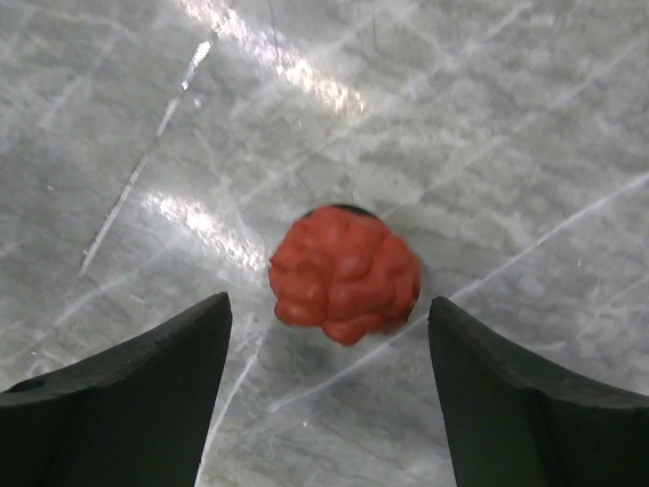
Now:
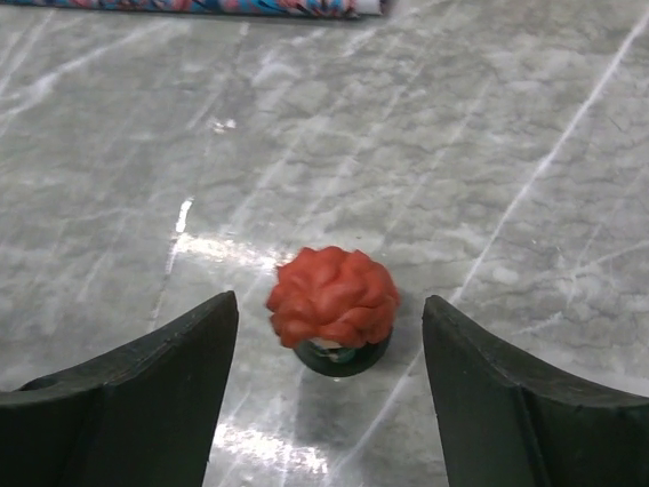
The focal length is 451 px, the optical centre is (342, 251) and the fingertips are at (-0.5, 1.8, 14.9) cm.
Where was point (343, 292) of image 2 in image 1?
[366, 294]
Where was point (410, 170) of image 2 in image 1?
[487, 124]
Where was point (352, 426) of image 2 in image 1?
[316, 370]
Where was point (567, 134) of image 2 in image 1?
out of view
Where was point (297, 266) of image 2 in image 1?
[321, 241]
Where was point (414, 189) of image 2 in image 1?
[481, 149]
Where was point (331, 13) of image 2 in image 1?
out of view
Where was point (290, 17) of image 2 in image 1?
out of view
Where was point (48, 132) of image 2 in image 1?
out of view
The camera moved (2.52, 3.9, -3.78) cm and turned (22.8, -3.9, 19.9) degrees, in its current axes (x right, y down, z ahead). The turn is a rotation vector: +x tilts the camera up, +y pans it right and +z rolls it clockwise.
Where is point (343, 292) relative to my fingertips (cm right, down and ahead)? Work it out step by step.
Same point in image 1: (366, 294)
Lens distortion: small
Corrected for the turn = (366, 294) rotated by (-22.8, 3.9, -19.9) degrees = (451, 472)
Disparity in y = 472 − 292 = 180 px
Pixels from centre = 472 − 251 = 221 px
Depth = (focal length × move down − pixels from centre × move ahead) / disparity = (451 × 3.9 − 221 × (-3.78)) / 180 = (1758.9 − (-835.38)) / 180 = 2594.28 / 180 = 14.4 cm
Right of the camera = (x − centre x) × depth / focal length = (343 − 342) × 14.4 / 451 = 0.0 cm
Down from the camera = (y − centre y) × depth / focal length = (292 − 251) × 14.4 / 451 = 1.3 cm
Offset = (right, down, depth) − fingertips = (0.0, 1.3, 14.4) − (-0.5, 1.8, 14.9) = (0.5, -0.5, -0.5) cm
Between the fingers? yes
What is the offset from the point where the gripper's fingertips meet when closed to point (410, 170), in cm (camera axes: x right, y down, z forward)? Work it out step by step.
Same point in image 1: (487, 124)
Lens distortion: small
Corrected for the turn = (487, 124) rotated by (-22.8, 3.9, -19.9) degrees = (493, 257)
Disparity in y = 257 − 170 = 87 px
Pixels from centre = 257 − 251 = 6 px
Depth = (focal length × move down − pixels from centre × move ahead) / disparity = (451 × 3.9 − 6 × (-3.78)) / 87 = (1758.9 − (-22.68)) / 87 = 1781.58 / 87 = 20.5 cm
Right of the camera = (x − centre x) × depth / focal length = (410 − 342) × 20.5 / 451 = 3.1 cm
Down from the camera = (y − centre y) × depth / focal length = (170 − 251) × 20.5 / 451 = -3.7 cm
Offset = (right, down, depth) − fingertips = (3.1, -3.7, 20.5) − (-0.5, 1.8, 14.9) = (3.6, -5.5, 5.6) cm
Between the fingers? no
